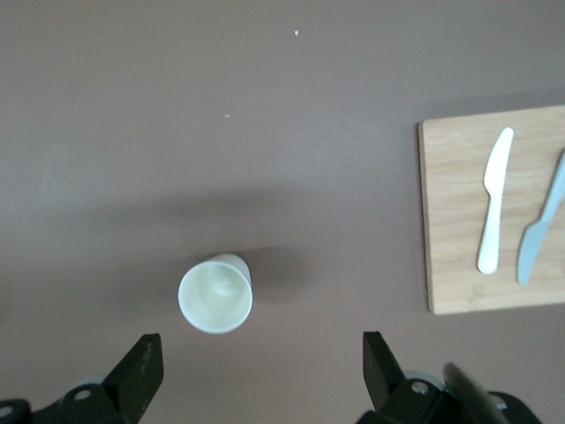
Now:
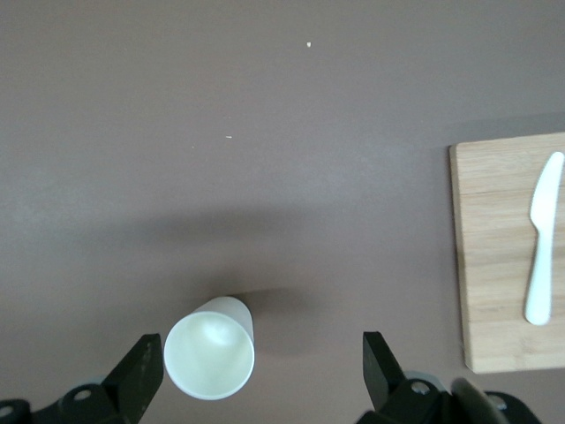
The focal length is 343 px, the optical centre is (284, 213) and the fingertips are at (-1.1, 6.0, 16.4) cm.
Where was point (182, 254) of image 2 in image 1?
[188, 219]
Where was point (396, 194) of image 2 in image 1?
[372, 165]
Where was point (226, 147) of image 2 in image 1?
[224, 125]
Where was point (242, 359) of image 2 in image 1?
[242, 301]
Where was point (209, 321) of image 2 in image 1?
[214, 273]
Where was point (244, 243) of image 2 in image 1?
[242, 209]
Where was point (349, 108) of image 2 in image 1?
[331, 89]
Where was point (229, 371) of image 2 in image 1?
[232, 310]
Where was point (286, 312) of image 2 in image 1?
[279, 266]
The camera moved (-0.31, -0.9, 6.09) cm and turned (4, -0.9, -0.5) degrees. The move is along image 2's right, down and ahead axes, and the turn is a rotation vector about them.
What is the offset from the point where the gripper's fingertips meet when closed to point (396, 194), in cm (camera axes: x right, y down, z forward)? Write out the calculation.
Same point in image 1: (372, 165)
Lens distortion: small
Without the rotation = (372, 165) rotated by (-4, 0.9, 0.5) degrees = (377, 190)
Parallax in x = 377 − 396 = -19 px
Pixels from centre = 377 − 284 = 93 px
Depth = (focal length × move right − pixels from centre × move ahead) / parallax = (343 × (-0.31) − 93 × 6.09) / (-19) = (-106.33 − 566.37) / (-19) = -672.7 / (-19) = 35.4 cm
Right of the camera = (x − centre x) × depth / focal length = (396 − 284) × 35.4 / 343 = 11.6 cm
Down from the camera = (y − centre y) × depth / focal length = (194 − 213) × 35.4 / 343 = -2.0 cm
Offset = (right, down, depth) − fingertips = (11.6, -2.0, 35.4) − (-1.1, 6.0, 16.4) = (12.7, -8.0, 19.0) cm
Between the fingers? no
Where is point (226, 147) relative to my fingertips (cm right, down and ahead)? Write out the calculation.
Same point in image 1: (224, 125)
Lens distortion: small
Without the rotation = (224, 125) rotated by (-4, 0.9, 0.5) degrees = (231, 150)
Parallax in x = 231 − 226 = 5 px, too small to triangulate
Depth by eye ≈ 35.8 cm
Right of the camera = (x − centre x) × depth / focal length = (226 − 284) × 35.8 / 343 = -6.1 cm
Down from the camera = (y − centre y) × depth / focal length = (147 − 213) × 35.8 / 343 = -6.9 cm
Offset = (right, down, depth) − fingertips = (-6.1, -6.9, 35.8) − (-1.1, 6.0, 16.4) = (-5.0, -12.9, 19.4) cm
Between the fingers? no
